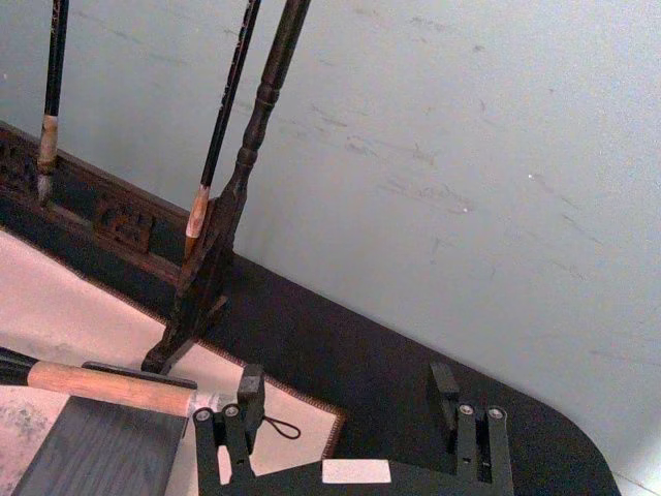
what is distance between the surface at x=53, y=251 and the surface at x=223, y=265
approximately 17.6 cm
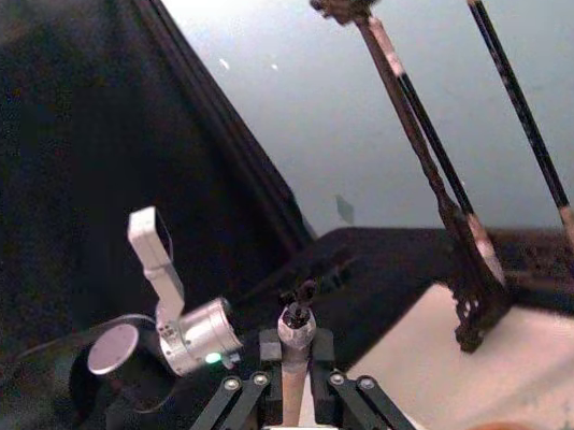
what is distance between the surface at x=277, y=363 and the surface at x=34, y=340
approximately 87.1 cm
